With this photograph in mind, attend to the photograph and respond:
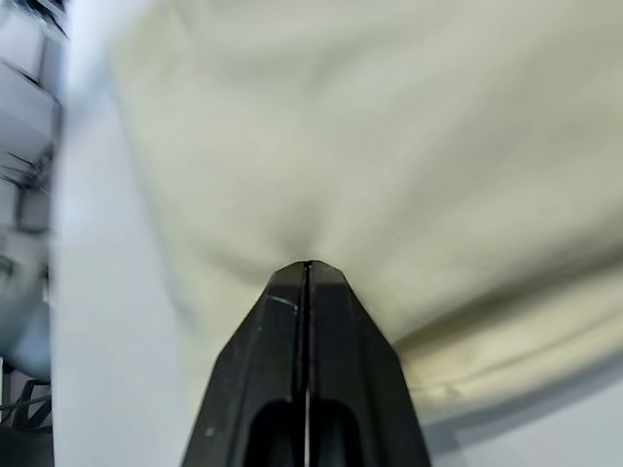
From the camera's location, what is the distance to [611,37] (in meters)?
0.08

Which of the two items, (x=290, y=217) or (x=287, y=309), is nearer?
(x=287, y=309)

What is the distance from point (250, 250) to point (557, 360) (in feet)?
0.29

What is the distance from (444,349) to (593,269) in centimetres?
4.0

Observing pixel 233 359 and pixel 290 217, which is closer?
pixel 233 359

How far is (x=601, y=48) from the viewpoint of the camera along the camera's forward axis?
7.7 centimetres

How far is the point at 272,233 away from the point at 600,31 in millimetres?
110

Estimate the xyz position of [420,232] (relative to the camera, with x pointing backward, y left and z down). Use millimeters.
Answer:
(-79, -29, -5)

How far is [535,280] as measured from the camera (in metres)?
0.07

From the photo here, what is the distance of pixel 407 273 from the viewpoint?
79 millimetres

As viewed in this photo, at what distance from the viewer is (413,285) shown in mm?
78

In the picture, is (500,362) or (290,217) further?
(290,217)

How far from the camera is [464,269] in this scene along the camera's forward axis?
0.07 m

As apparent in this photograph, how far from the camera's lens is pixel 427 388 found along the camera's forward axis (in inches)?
2.99

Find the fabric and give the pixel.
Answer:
(389,127)

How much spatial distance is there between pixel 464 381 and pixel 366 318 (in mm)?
30

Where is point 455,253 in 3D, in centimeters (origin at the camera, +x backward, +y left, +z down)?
(-7.5, -3.7, 0.1)

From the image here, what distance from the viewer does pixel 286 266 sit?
8.7cm
